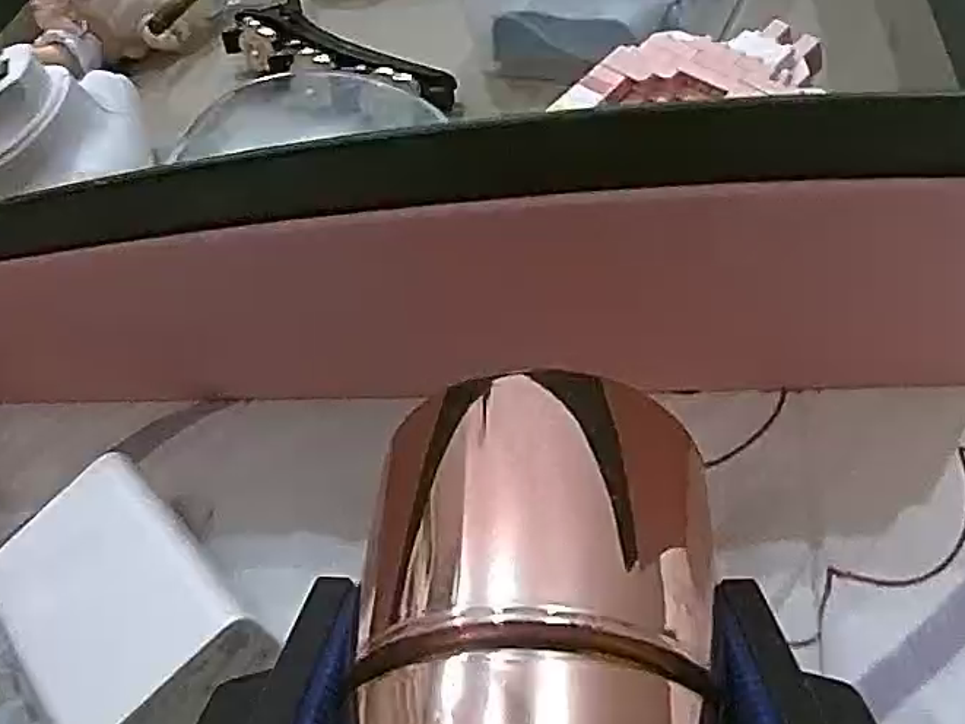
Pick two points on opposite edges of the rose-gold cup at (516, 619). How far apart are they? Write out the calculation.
Real span ~ 4.0 cm
Edge pixels: (360, 611), (710, 631)
Span in the image = sqrt((710 - 360)**2 + (631 - 611)**2) = 351 px
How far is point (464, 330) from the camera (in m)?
0.149
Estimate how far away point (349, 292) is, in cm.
14.5
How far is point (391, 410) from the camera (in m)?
0.167
